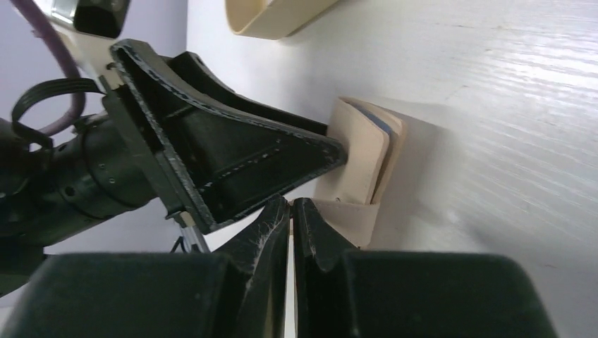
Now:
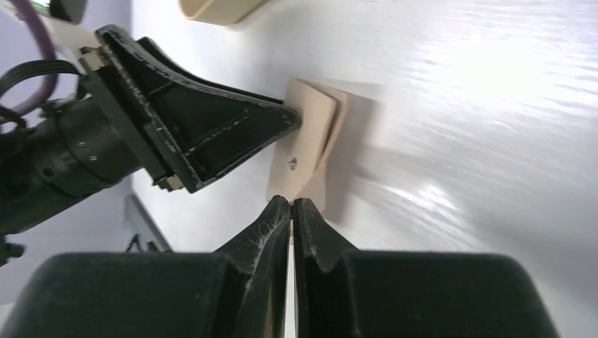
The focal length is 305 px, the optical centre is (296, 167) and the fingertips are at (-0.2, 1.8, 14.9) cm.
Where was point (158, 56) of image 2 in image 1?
[190, 74]
